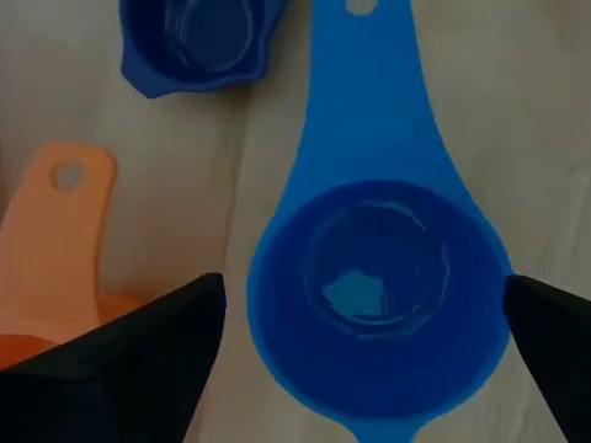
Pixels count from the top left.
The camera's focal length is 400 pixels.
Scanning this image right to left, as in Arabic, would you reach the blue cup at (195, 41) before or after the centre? After.
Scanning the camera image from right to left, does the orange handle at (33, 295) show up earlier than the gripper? No.
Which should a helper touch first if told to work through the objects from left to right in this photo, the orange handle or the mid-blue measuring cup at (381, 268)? The orange handle.
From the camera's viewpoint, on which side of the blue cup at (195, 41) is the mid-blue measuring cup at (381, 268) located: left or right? Right.
